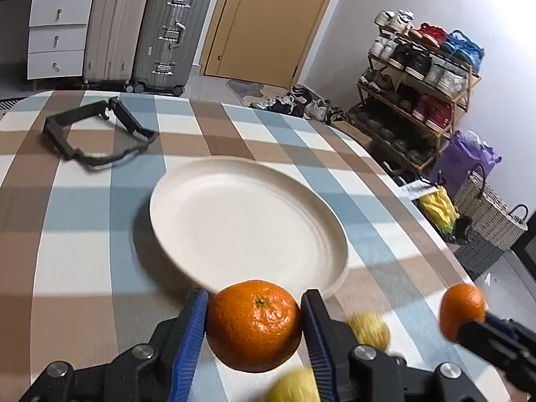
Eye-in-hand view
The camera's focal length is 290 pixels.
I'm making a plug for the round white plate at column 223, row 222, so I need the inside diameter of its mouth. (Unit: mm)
About 180 millimetres.
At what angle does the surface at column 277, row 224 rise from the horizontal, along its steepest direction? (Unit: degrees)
About 3 deg.
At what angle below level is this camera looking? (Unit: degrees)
About 35 deg.
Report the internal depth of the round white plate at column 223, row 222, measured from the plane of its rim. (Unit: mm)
About 22 millimetres.
